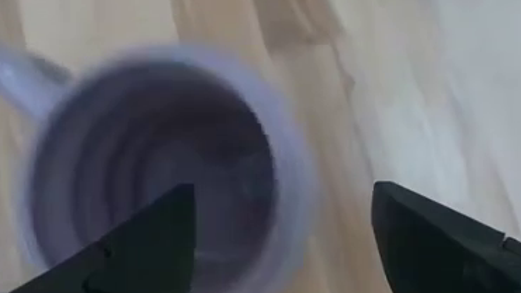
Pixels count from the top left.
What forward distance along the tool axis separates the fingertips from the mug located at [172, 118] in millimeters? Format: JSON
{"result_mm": 70}
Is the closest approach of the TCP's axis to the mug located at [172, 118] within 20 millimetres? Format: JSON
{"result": false}
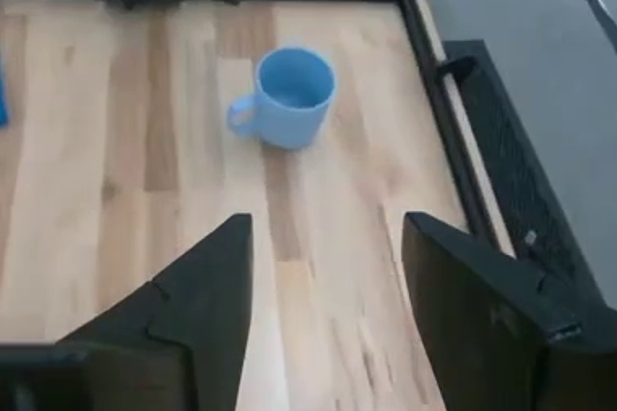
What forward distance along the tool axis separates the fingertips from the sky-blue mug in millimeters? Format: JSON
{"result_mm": 432}
